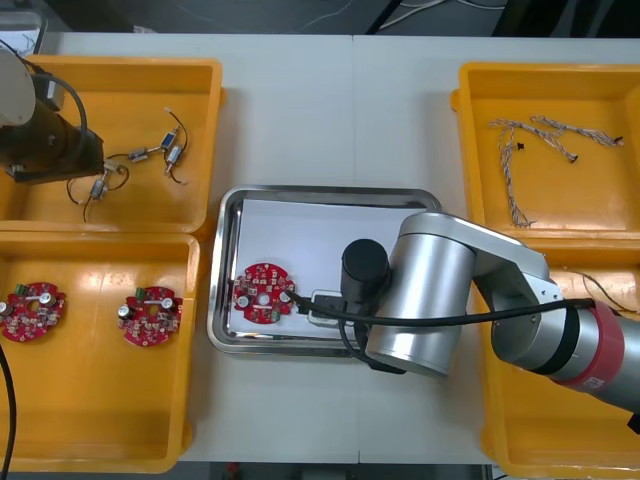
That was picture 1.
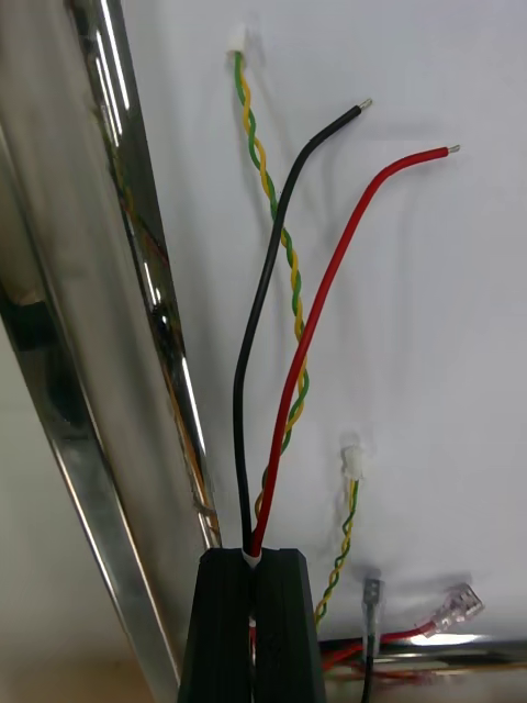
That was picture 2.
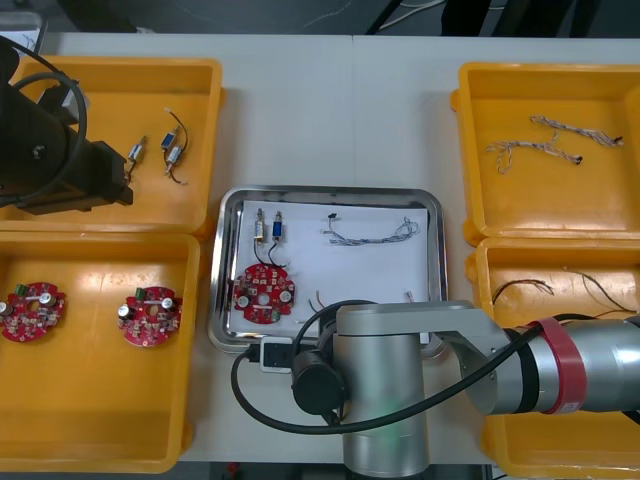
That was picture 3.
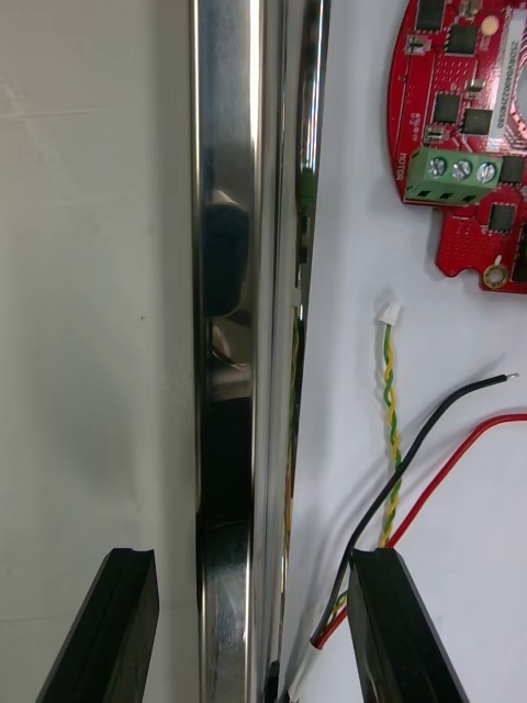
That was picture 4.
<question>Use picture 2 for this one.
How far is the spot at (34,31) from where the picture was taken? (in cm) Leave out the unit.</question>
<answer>7.4</answer>
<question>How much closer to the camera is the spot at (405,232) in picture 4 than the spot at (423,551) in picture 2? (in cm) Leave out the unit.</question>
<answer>3.1</answer>
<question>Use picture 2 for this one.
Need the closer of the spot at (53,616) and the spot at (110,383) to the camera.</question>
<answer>spot at (110,383)</answer>
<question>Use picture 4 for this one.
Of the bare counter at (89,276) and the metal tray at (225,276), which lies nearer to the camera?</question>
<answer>metal tray</answer>
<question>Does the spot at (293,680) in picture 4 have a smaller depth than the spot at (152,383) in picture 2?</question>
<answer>No.</answer>
